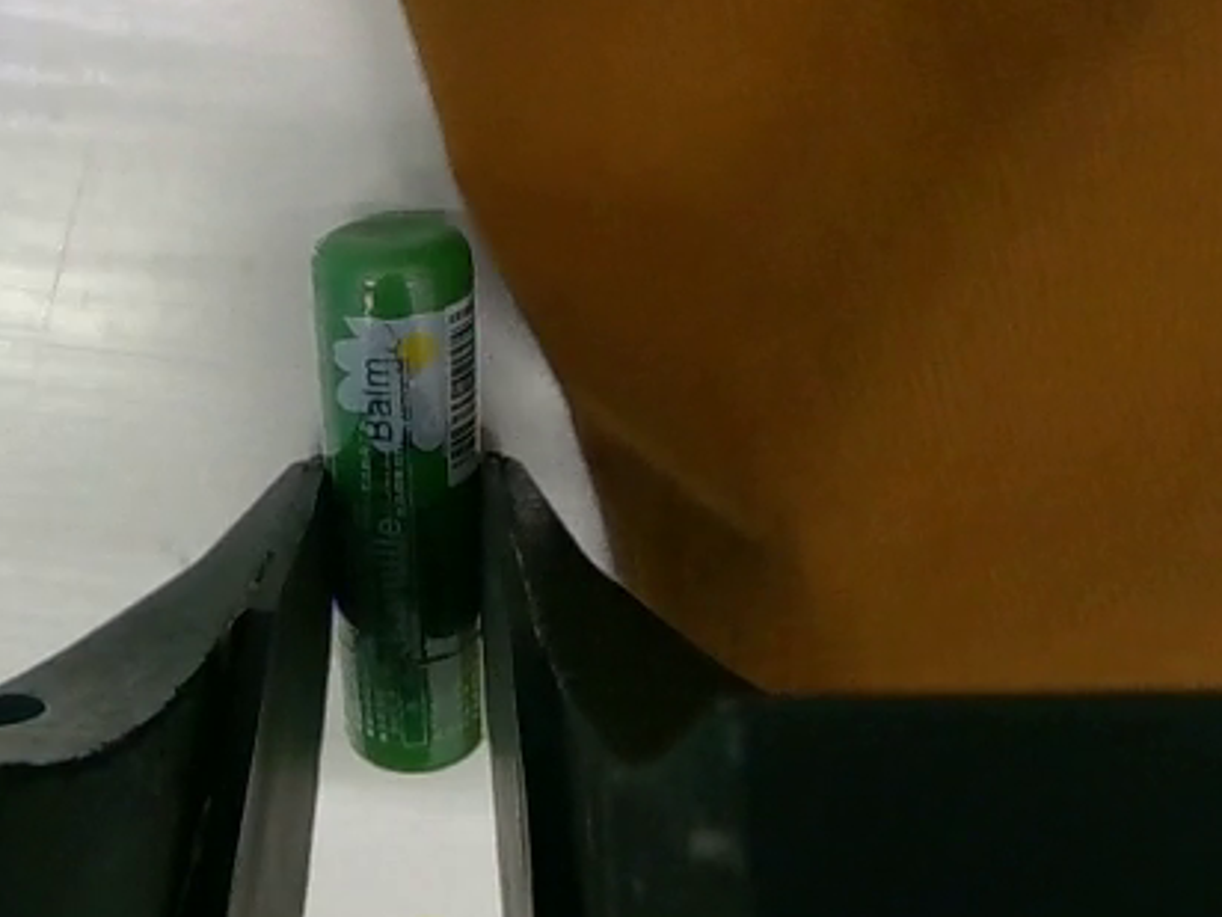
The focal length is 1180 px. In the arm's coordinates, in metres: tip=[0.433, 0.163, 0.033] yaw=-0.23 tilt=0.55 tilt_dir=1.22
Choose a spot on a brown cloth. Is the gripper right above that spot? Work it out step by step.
Brown cloth: pixel (920, 54)
Where the gripper would land: (409, 480)
Offset right in the image ≈ 0.052 m
Offset up in the image ≈ 0.053 m
Image right, in the arm's axes = (cos(yaw), sin(yaw)) = (cos(-0.23), sin(-0.23)) = (0.974, -0.228)
Image up, in the arm's axes = (-sin(yaw), cos(yaw)) = (0.228, 0.974)
Move = offset right · image right + offset up · image up = 0.052 · (0.974, -0.228) + 0.053 · (0.228, 0.974) = (0.063, 0.040) m
Target = tip + move = (0.433, 0.163) + (0.063, 0.040) = (0.496, 0.203) m
Distance to move = √(0.063² + 0.040²) = 0.075 m
Lined up (within 0.02 m)? 0.075 ≥ 0.02, so no
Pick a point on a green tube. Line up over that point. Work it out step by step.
Green tube: pixel (392, 366)
Where the gripper would land: (409, 480)
Offset right in the image ≈ -0.002 m
Offset up in the image ≈ 0.022 m
Image right, in the arm's axes = (cos(yaw), sin(yaw)) = (cos(-0.23), sin(-0.23)) = (0.974, -0.228)
Image up, in the arm's axes = (-sin(yaw), cos(yaw)) = (0.228, 0.974)
Move = offset right · image right + offset up · image up = -0.002 · (0.974, -0.228) + 0.022 · (0.228, 0.974) = (0.003, 0.022) m
Target = tip + move = (0.433, 0.163) + (0.003, 0.022) = (0.436, 0.185) m
Distance to move = √(0.003² + 0.022²) = 0.022 m
Lined up before the move (within 0.02 m)? 0.022 ≥ 0.02, so no
